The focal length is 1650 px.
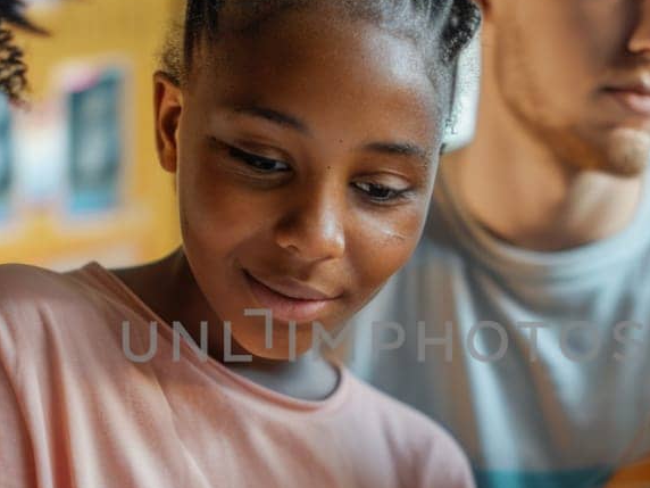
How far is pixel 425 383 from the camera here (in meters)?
1.19

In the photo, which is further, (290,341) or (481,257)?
(481,257)

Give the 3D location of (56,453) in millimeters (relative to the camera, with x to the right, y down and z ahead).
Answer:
(-145, 113, 895)

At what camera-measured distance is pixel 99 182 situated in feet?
5.12

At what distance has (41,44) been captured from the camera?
1.34 m

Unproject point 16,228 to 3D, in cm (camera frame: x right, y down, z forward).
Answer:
(-30, -1, 161)

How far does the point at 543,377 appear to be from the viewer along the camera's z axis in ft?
3.97

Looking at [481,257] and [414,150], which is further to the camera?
[481,257]

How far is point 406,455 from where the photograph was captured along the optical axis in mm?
1030

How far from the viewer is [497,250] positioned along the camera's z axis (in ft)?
4.15

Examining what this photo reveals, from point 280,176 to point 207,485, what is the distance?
0.18 metres

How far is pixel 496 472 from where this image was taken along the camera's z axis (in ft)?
3.82

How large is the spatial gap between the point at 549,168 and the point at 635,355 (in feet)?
0.52

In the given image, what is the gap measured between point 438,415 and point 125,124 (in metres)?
0.53

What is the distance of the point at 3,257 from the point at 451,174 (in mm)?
568

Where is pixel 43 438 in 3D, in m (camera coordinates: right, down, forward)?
(-0.15, 0.10, 0.88)

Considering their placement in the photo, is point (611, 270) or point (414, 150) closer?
point (414, 150)

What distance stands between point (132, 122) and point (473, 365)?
519 millimetres

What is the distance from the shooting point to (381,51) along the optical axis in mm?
908

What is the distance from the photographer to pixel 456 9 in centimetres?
96

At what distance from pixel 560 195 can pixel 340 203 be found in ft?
1.37
